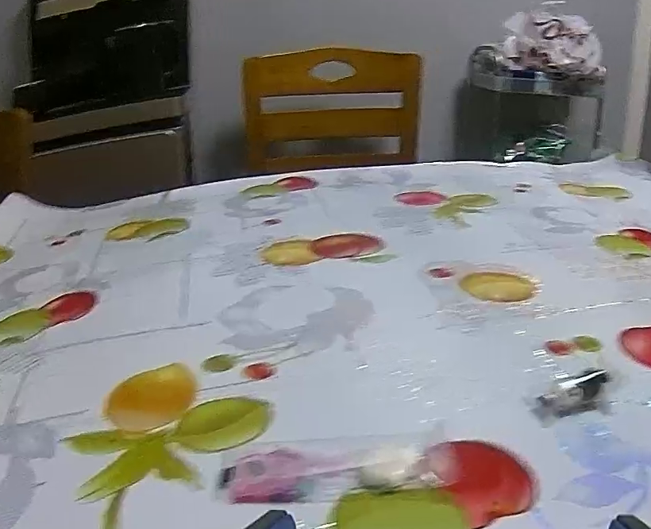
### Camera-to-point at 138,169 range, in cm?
Approximately 113.1 cm.

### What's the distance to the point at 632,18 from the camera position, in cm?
Approximately 155.2 cm.

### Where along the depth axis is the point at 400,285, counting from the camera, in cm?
Approximately 41.3 cm.

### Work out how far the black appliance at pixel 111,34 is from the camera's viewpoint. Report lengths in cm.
Approximately 122.5 cm.

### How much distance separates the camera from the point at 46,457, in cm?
Approximately 26.0 cm.

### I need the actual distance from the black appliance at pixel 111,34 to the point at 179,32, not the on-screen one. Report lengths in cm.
Approximately 17.2 cm.

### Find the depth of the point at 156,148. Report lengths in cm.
Approximately 113.0 cm.

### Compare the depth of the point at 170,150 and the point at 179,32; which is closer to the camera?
The point at 170,150.

